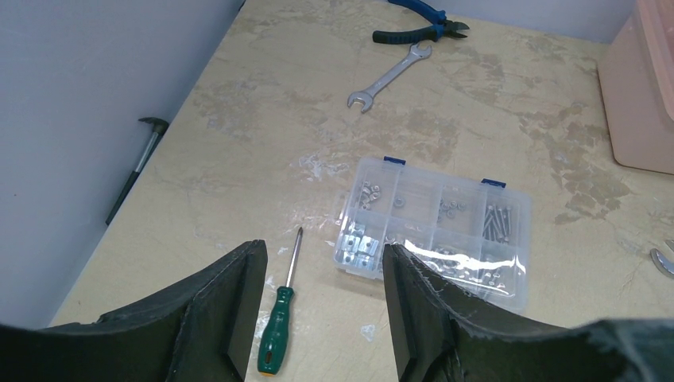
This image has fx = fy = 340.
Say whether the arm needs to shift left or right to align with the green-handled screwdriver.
left
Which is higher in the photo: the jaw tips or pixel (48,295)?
the jaw tips
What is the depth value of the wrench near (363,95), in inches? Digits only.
19.5
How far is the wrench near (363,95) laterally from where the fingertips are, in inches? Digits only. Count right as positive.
1.6
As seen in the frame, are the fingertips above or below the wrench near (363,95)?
below
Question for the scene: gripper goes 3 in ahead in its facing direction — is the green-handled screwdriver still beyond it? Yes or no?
no
